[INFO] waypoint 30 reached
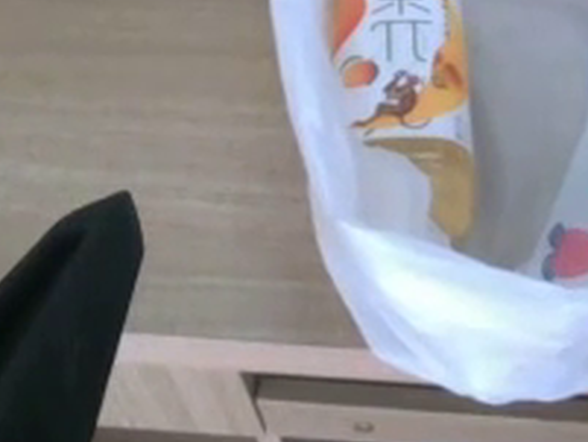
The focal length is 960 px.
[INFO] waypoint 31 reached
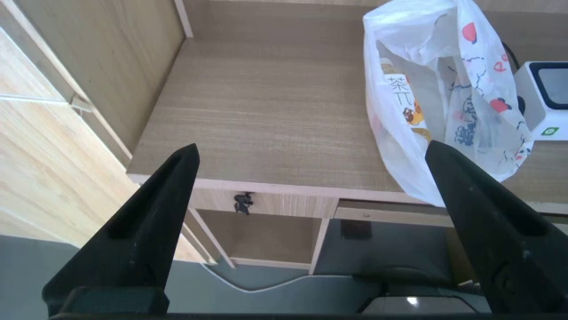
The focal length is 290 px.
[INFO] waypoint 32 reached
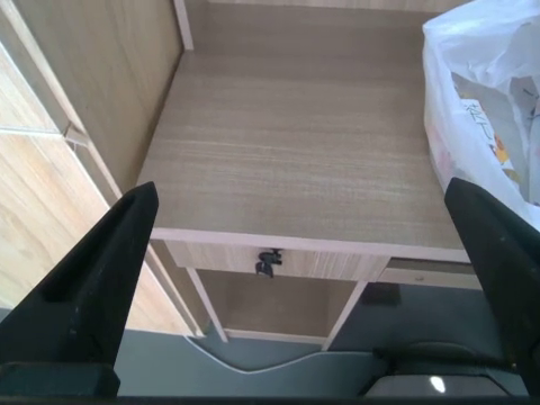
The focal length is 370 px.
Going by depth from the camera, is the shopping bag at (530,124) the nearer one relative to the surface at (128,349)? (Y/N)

Y.

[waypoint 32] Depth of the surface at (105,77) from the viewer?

38.8 centimeters from the camera.

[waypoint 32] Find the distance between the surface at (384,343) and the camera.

It's 103.6 centimeters away.

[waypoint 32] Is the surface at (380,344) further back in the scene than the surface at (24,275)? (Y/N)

Y.

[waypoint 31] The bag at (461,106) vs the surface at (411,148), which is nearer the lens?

The surface at (411,148), by the look of it.

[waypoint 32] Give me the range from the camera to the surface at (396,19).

That's 66.0 centimeters.

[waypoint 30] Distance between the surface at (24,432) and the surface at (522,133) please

roughly 39.3 centimeters

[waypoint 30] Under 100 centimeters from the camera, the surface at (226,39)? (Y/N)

Y.

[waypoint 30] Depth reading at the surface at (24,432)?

I'd say 9.9 centimeters.

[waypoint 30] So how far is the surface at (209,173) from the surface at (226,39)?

9.0 centimeters or so.

